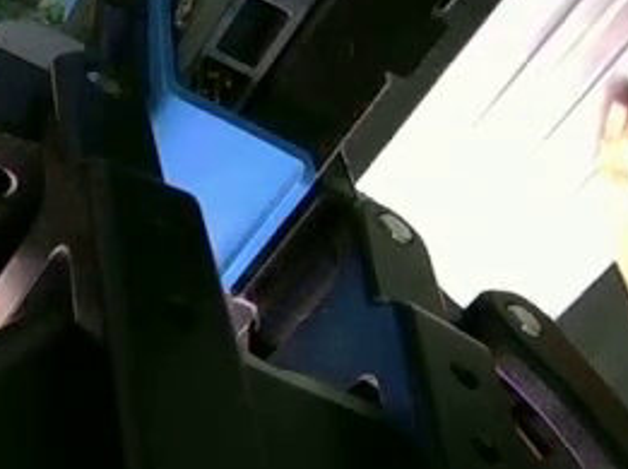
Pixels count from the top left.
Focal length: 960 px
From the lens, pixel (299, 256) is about 14 centimeters away.
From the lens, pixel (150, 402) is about 7 centimeters away.
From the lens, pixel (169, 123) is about 12 centimeters away.
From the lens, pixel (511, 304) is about 13 centimeters away.
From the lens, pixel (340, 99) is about 14 centimeters away.
